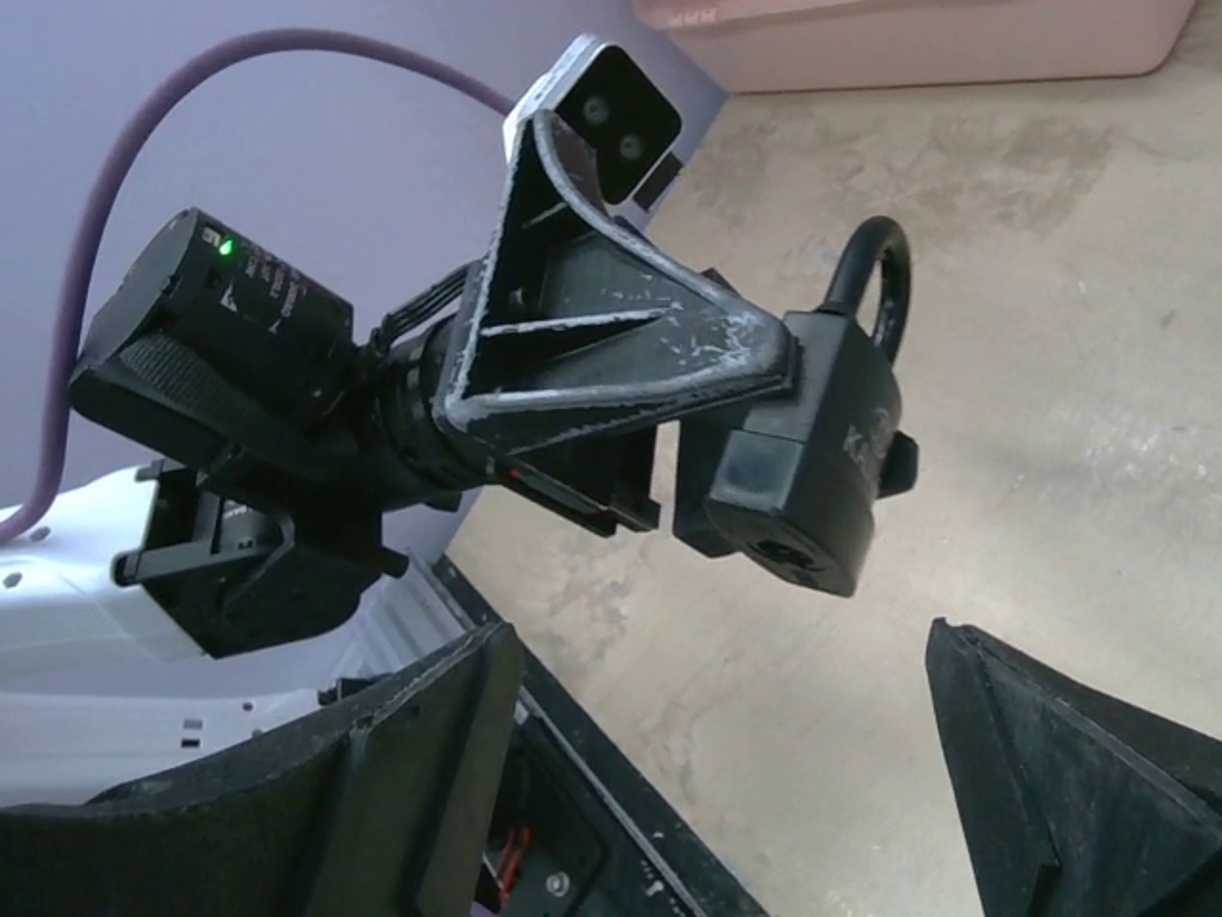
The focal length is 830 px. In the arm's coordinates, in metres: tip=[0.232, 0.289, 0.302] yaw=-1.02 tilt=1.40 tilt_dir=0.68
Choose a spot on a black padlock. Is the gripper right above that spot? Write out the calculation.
Black padlock: at (818, 453)
Spot straight below the gripper: (1141, 815)
Offset right in the picture: about 0.013 m, after correcting for the viewing angle (in raw pixels, the point is left of the landing spot)
Offset up in the picture: about 0.035 m
Picture right, in the arm's axes = (cos(yaw), sin(yaw)) = (cos(-1.02), sin(-1.02)) = (0.523, -0.852)
Picture up, in the arm's axes = (-sin(yaw), cos(yaw)) = (0.852, 0.523)
Move = offset right * picture right + offset up * picture up = 0.013 * (0.523, -0.852) + 0.035 * (0.852, 0.523) = (0.037, 0.007) m
New position = tip + move = (0.232, 0.289) + (0.037, 0.007) = (0.269, 0.296) m
Distance to move = sqrt(0.037^2 + 0.007^2) = 0.038 m
Lined up (within 0.02 m)? 0.038 >= 0.02, so no
